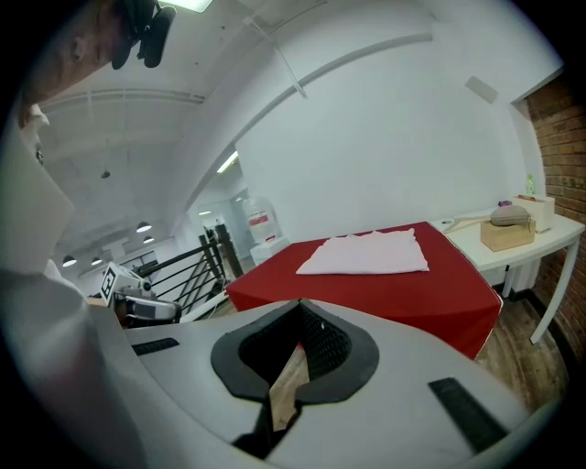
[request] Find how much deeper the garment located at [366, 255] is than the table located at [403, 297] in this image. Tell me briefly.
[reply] By about 0.29 m.
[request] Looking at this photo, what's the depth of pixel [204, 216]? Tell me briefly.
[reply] About 3.76 m.
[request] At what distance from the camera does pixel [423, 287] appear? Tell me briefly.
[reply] Estimated at 0.30 m.
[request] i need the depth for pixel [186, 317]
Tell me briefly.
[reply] Pixel [186, 317] sits about 1.57 m away.
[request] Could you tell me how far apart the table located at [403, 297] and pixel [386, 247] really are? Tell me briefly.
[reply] Just about 0.33 m.
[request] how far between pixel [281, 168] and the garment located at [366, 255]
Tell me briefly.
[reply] approx 1.06 m
